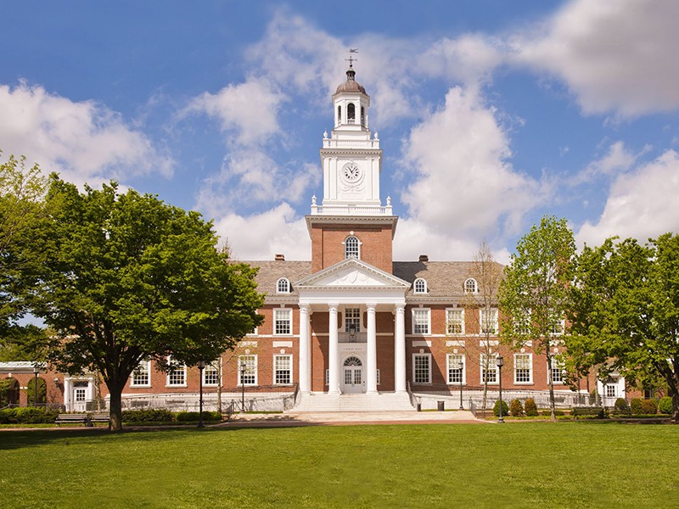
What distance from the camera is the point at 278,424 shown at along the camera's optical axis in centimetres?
3619

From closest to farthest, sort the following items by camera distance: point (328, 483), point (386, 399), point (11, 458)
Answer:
point (328, 483), point (11, 458), point (386, 399)

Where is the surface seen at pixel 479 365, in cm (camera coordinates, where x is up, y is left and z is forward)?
(-875, -1103, 5570)

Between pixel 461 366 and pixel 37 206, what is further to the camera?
pixel 461 366

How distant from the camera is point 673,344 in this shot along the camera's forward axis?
31449 mm

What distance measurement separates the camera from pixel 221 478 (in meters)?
17.0

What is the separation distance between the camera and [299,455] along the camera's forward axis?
69.8 ft

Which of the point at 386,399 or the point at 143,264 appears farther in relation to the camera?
the point at 386,399

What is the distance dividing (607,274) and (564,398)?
20.8 m

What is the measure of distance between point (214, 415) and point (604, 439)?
22315 millimetres

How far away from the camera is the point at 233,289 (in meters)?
33.6

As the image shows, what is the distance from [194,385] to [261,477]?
128ft

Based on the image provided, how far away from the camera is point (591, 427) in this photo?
29963 mm

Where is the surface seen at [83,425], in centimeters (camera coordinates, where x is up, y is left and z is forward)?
(-897, 1342, 3721)

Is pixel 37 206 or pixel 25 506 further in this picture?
pixel 37 206

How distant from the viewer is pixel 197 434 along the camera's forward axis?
2885cm

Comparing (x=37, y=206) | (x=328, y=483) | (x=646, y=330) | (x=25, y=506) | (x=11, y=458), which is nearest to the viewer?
(x=25, y=506)

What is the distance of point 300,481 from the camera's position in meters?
16.8

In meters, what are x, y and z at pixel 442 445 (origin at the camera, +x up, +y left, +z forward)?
(-6.37, -3.43, 23.50)

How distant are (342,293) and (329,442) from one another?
86.5 ft

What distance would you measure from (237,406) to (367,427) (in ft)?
60.4

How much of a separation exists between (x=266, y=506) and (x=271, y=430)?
54.5 feet

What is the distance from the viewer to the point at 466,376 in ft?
183
